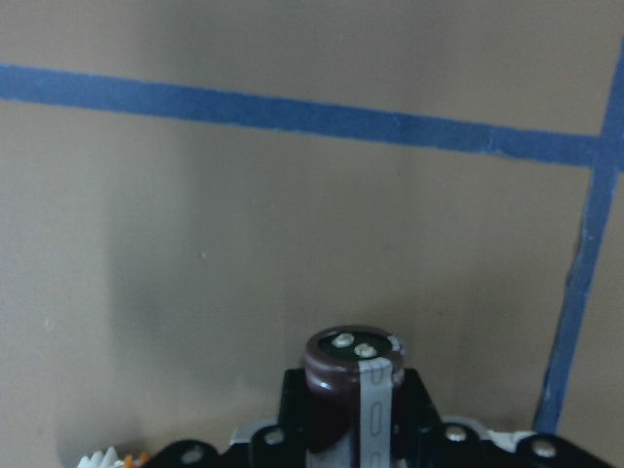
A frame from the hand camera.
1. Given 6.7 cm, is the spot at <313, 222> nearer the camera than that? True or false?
False
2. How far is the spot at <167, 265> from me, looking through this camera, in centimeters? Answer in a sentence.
The camera sees the spot at <167, 265> at a depth of 15.2 cm.
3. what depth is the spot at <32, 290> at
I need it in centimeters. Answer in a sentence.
The distance from the camera to the spot at <32, 290> is 15.0 cm.
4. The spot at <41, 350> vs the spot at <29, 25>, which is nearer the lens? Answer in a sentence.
Out of the spot at <41, 350> and the spot at <29, 25>, closest to the camera is the spot at <29, 25>.
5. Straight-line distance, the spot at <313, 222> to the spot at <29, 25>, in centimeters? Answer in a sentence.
Taking depth into account, the spot at <313, 222> and the spot at <29, 25> are 10.2 cm apart.
